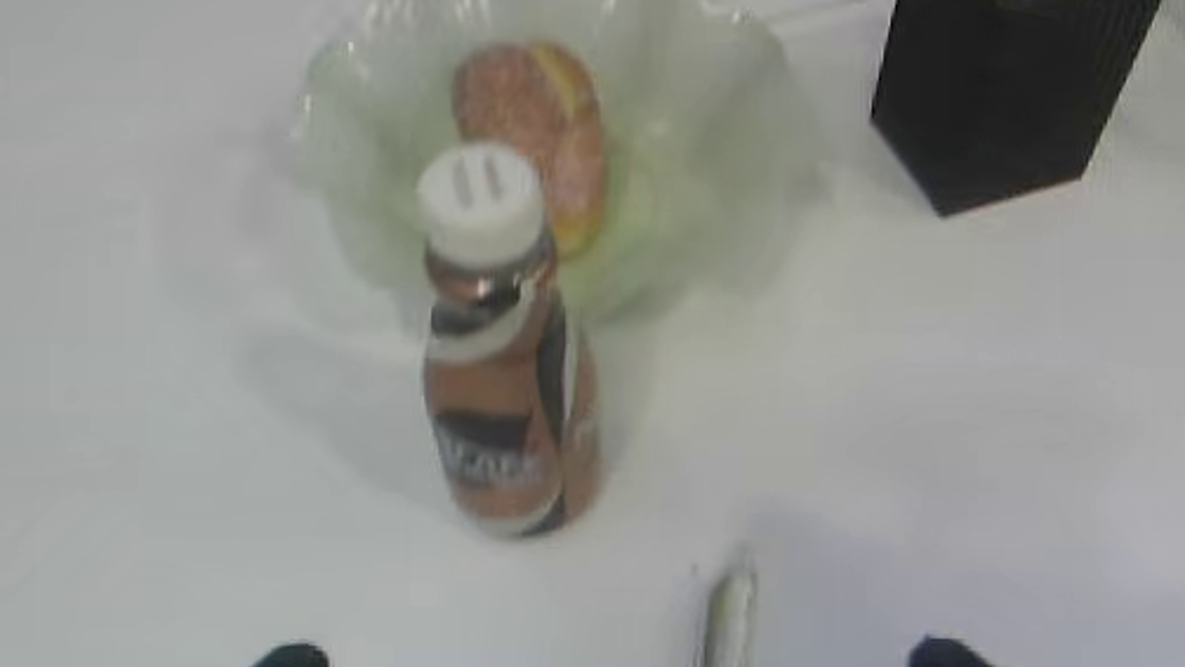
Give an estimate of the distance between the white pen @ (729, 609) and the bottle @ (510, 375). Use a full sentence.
The distance separating the white pen @ (729, 609) and the bottle @ (510, 375) is roughly 12.1 cm.

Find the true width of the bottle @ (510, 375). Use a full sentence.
To grasp the bottle @ (510, 375), the gripper must open about 4.4 cm.

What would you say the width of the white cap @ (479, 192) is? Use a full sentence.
Side to side, the width of the white cap @ (479, 192) is about 3.2 cm.

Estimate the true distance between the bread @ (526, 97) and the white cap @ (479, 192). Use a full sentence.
The segment joining the bread @ (526, 97) and the white cap @ (479, 192) has a length of 18.0 cm.

